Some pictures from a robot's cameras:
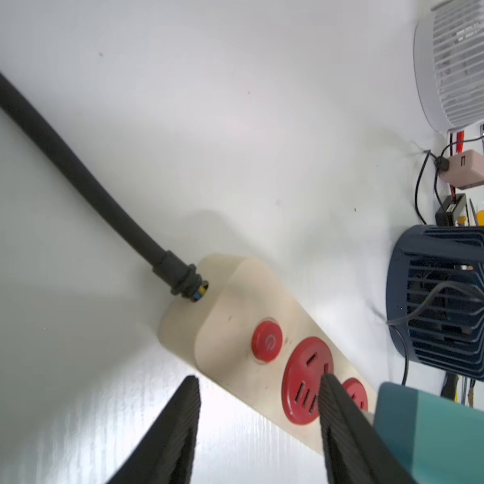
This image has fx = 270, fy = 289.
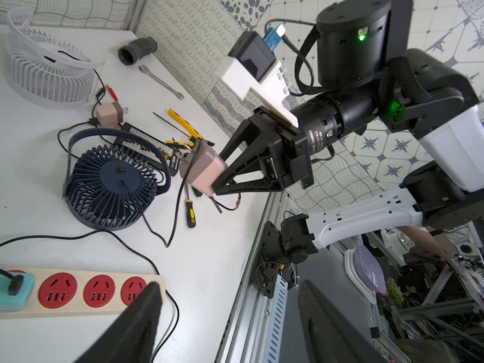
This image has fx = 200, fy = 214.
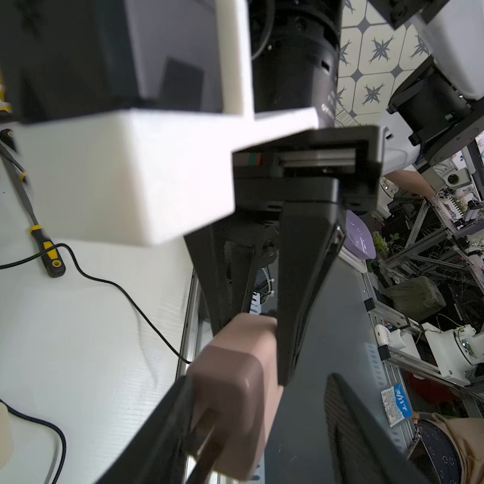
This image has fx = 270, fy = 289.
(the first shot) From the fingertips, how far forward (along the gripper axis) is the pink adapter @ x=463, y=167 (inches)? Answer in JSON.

{"value_in": 10.3}

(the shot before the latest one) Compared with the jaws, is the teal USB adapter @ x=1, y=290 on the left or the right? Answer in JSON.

{"value": "left"}

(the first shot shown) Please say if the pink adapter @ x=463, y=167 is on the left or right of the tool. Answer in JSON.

{"value": "right"}

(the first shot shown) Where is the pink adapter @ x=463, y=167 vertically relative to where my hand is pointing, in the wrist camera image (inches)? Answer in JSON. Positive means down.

{"down_in": -0.4}

